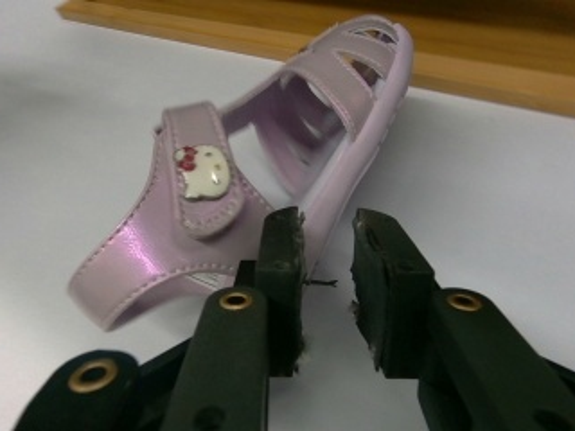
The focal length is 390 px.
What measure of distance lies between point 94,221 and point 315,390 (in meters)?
0.143

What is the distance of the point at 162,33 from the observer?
31.0 cm

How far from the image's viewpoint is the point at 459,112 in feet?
0.671

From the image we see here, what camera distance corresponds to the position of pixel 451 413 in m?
0.064

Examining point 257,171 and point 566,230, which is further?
point 257,171

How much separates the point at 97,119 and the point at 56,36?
15.6cm

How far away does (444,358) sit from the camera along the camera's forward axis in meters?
0.063

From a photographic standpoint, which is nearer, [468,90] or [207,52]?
[468,90]

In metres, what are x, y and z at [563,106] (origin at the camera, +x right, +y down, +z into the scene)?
(0.135, -0.053, 0.187)

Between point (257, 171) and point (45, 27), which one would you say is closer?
point (257, 171)

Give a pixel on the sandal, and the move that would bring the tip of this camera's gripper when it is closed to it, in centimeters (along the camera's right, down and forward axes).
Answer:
(209, 223), offset (-2.9, -0.5, -1.9)

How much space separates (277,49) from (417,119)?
0.110 m

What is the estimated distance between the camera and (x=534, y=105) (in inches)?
7.63

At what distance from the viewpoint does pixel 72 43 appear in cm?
33.7

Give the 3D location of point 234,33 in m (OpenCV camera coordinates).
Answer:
(-0.038, -0.131, 0.279)

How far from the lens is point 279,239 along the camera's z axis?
0.279 feet

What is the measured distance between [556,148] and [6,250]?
0.911ft

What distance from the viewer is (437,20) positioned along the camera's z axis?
251 mm
